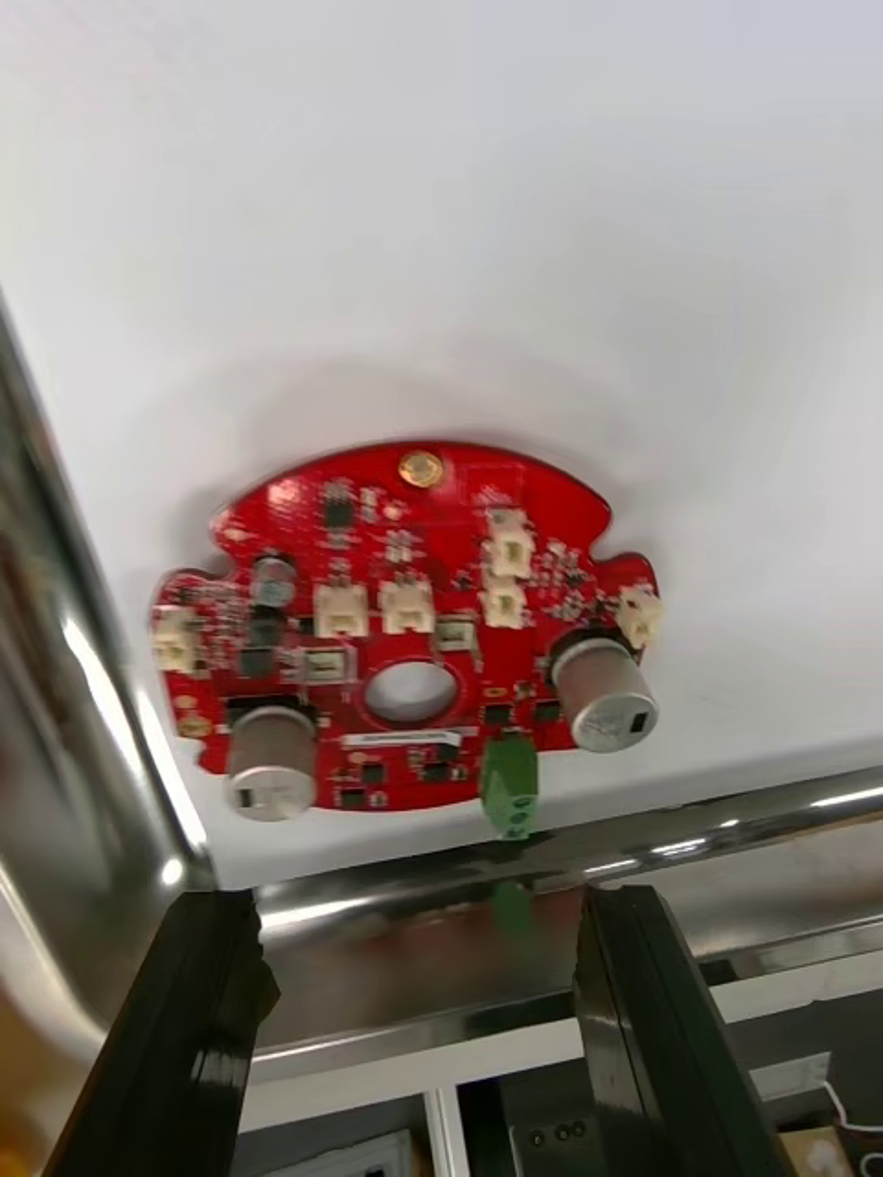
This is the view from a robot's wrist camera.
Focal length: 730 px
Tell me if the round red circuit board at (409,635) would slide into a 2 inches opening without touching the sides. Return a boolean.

false

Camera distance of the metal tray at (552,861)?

about 17.0 centimeters

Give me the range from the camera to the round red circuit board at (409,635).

about 13.2 centimeters

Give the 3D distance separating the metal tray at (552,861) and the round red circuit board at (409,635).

about 7.6 centimeters

